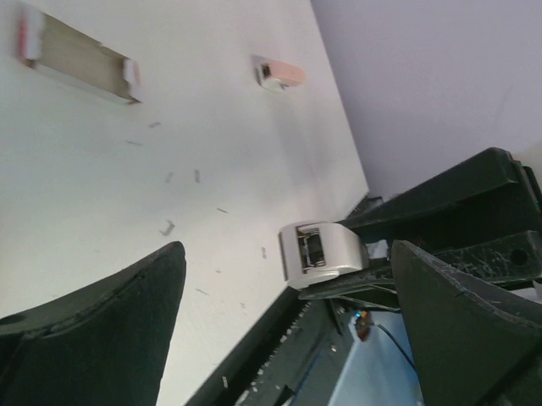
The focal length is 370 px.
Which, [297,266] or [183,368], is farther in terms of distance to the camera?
[183,368]

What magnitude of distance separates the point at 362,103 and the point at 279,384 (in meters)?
0.607

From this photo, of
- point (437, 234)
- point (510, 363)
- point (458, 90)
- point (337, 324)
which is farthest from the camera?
point (458, 90)

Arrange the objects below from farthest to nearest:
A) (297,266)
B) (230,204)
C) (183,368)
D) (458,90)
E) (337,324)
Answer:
(458,90) > (337,324) > (230,204) > (183,368) > (297,266)

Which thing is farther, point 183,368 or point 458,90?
point 458,90

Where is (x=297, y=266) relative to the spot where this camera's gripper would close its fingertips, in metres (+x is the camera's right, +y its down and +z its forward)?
(0.005, 0.011, 0.016)

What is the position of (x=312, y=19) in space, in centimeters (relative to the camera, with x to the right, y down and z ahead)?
(8.2, -35.7, 70.7)

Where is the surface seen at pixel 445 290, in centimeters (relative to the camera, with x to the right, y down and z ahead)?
(4.6, 2.3, 9.4)

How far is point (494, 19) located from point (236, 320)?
2.242 feet

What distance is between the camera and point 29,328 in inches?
2.60

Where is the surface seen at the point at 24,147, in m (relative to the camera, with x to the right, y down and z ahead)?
(-0.147, -0.033, 0.226)

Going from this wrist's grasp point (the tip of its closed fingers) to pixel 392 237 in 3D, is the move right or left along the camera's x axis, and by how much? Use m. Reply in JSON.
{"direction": "right", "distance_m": 0.066}

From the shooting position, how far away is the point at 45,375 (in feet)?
0.217

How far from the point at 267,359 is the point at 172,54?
12.36 inches

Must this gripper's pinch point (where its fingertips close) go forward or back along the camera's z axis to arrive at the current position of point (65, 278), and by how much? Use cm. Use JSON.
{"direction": "forward", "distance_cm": 8.0}

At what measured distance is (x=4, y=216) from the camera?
0.688ft

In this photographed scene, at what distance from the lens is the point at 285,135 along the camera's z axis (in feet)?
1.679

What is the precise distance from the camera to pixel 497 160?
17.4 cm

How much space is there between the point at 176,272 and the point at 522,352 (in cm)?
11.0

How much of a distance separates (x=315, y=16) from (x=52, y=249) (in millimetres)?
682

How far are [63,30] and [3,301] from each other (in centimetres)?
17.9

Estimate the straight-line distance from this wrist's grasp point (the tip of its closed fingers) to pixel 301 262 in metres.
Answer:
0.019

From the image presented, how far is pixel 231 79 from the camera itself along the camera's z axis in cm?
42.8

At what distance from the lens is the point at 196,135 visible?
14.03 inches

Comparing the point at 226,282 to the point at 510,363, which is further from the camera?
the point at 226,282

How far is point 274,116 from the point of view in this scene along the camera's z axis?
49.5 cm

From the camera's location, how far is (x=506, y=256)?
0.166m
